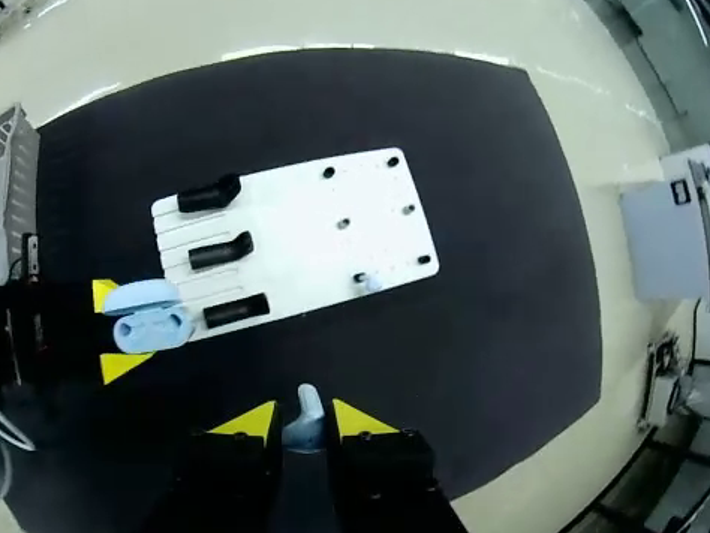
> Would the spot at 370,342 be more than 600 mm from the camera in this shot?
no
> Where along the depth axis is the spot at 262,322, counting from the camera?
roughly 308 mm
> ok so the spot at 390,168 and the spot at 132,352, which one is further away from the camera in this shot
the spot at 390,168
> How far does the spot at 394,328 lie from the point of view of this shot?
roughly 347 mm
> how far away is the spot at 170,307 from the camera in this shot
roughly 152 mm
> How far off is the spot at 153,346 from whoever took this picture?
roughly 147 mm
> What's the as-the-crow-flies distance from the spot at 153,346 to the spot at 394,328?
roughly 255 mm
